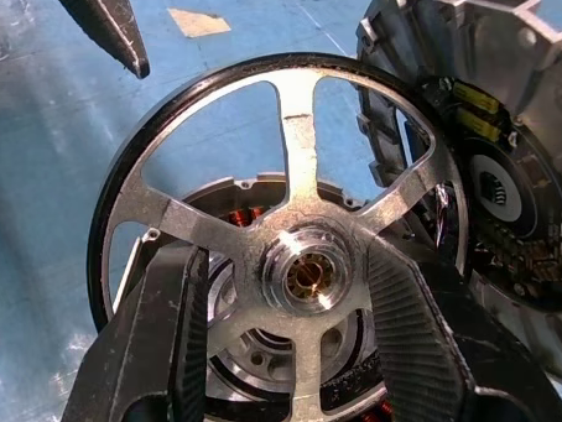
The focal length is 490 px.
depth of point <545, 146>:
9 cm.
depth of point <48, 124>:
20 cm.
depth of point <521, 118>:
9 cm.
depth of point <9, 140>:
19 cm.
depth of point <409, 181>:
10 cm.
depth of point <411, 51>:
10 cm.
